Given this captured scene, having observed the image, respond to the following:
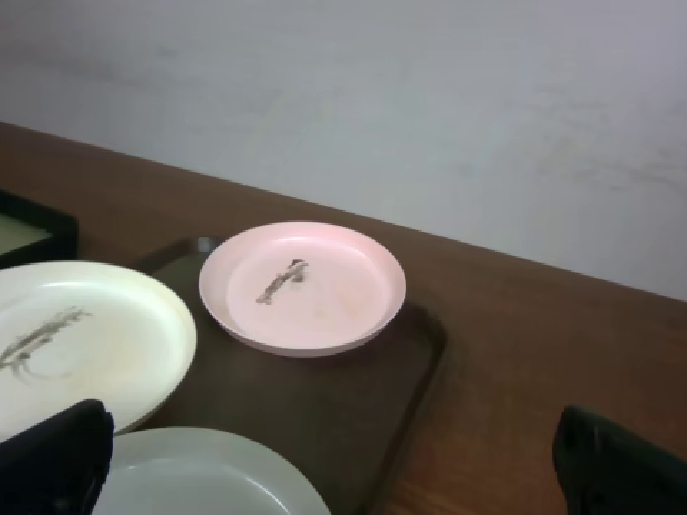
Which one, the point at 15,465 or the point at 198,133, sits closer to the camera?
the point at 15,465

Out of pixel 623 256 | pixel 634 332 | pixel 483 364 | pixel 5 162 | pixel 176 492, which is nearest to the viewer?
pixel 176 492

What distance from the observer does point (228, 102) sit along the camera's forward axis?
2.192 feet

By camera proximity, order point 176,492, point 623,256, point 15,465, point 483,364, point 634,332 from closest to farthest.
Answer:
1. point 15,465
2. point 176,492
3. point 483,364
4. point 634,332
5. point 623,256

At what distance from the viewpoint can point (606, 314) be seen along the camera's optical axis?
50.0cm

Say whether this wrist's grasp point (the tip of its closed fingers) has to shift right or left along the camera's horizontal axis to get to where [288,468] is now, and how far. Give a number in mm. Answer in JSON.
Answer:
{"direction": "left", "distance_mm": 28}

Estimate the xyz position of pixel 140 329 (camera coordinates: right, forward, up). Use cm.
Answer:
(-16.0, 36.2, -5.7)

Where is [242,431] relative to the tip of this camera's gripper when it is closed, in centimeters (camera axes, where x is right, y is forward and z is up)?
(-6.4, 21.0, -8.1)

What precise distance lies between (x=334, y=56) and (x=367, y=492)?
50.5 cm

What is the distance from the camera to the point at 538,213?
570mm

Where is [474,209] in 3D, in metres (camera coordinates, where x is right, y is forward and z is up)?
(0.167, 0.597, 0.061)

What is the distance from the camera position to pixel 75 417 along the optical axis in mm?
82

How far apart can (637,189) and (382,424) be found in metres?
0.406

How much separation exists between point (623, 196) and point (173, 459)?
1.723ft

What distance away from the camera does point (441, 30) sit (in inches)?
21.01

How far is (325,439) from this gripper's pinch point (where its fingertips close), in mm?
230

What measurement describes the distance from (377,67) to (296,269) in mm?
281

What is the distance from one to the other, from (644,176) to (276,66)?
1.527 feet

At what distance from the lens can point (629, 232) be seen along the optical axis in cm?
54.1

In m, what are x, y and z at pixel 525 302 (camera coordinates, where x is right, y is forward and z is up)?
(0.194, 0.500, -0.048)

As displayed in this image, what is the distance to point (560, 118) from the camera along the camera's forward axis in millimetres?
523

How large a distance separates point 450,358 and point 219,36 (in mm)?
528

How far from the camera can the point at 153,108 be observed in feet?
2.356

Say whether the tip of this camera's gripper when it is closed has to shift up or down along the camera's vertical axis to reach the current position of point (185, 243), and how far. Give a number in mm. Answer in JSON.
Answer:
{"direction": "up", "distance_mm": 50}

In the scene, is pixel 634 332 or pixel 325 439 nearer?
pixel 325 439

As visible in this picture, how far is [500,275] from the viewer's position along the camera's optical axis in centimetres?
55.0

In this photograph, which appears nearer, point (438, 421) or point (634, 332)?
point (438, 421)
